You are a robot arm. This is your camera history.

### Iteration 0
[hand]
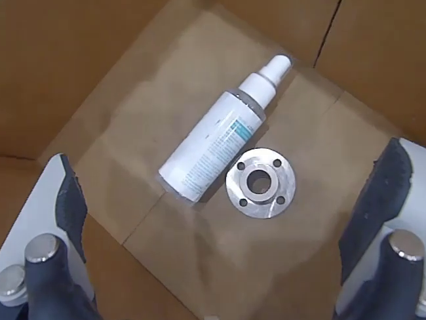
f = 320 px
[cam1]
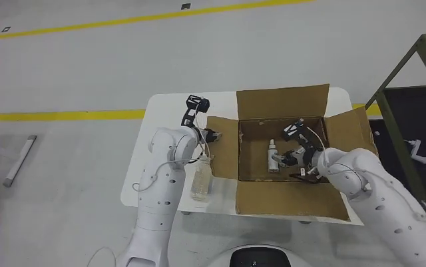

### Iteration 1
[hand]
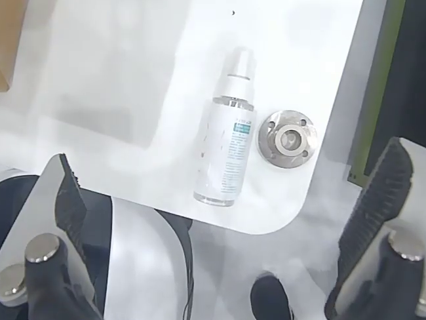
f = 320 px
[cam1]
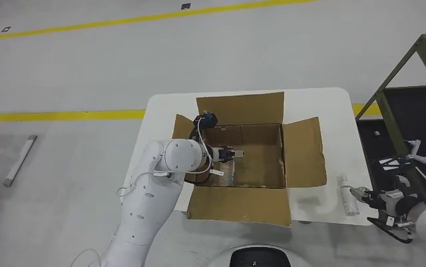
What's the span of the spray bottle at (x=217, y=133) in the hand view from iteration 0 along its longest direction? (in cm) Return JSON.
{"answer_cm": 13.5}
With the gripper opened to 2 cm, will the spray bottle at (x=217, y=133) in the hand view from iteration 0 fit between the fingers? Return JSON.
{"answer": false}
